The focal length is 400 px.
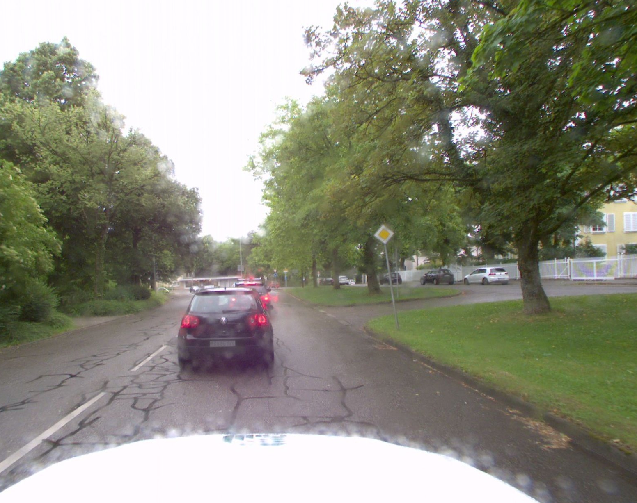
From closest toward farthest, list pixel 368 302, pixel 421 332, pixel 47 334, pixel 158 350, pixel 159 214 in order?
pixel 158 350, pixel 421 332, pixel 47 334, pixel 368 302, pixel 159 214

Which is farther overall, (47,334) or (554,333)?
(47,334)

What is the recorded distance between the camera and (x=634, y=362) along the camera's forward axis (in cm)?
688

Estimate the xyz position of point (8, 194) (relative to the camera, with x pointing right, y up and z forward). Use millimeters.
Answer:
(-8986, 1669, 10291)

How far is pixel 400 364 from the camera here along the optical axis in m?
7.59

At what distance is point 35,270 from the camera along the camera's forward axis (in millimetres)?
11232

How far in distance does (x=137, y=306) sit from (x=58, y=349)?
1453cm

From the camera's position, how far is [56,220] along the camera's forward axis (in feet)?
67.9

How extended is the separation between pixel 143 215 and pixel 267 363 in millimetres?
23836

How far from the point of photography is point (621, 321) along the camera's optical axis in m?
10.2

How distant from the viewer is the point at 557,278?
114ft

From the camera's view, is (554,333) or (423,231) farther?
(423,231)

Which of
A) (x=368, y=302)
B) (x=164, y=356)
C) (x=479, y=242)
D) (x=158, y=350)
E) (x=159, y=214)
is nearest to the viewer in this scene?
(x=164, y=356)

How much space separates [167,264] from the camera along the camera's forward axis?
4954 cm

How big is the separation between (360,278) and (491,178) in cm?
6801

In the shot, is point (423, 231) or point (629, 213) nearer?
point (423, 231)

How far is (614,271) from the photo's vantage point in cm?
3094

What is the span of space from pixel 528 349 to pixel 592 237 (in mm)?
34267

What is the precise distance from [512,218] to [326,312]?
9070 mm

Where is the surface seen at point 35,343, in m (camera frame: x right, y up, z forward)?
(-8.90, -2.82, 10.95)

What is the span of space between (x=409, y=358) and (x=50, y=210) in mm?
21746

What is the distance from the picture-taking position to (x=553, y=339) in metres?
8.90

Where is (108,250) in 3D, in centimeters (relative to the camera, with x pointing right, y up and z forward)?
(-1451, 11, 2530)
